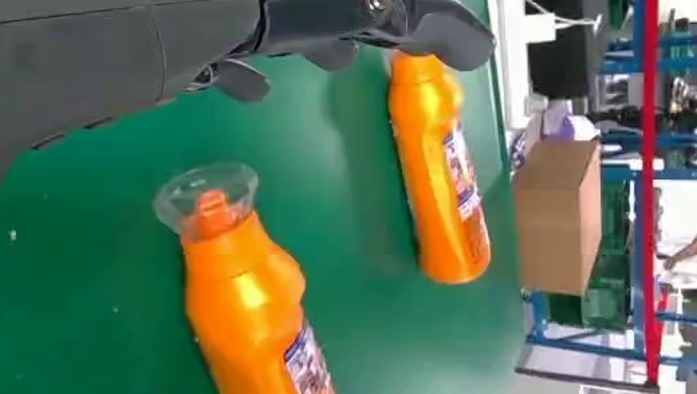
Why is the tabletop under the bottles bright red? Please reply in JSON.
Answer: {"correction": "The tabletop under the bottles is green, not bright red."}
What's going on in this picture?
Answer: A dark robotic hand reaches over a green table holding two orange bottles, with a cardboard box and blue shelving in the background.
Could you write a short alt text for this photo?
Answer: Two orange bottles on a green table beneath a dark robotic gripper.
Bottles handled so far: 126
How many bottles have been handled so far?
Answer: So far, 126 bottles have been handled.
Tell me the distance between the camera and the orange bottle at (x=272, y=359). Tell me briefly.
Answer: Around 352 millimeters.
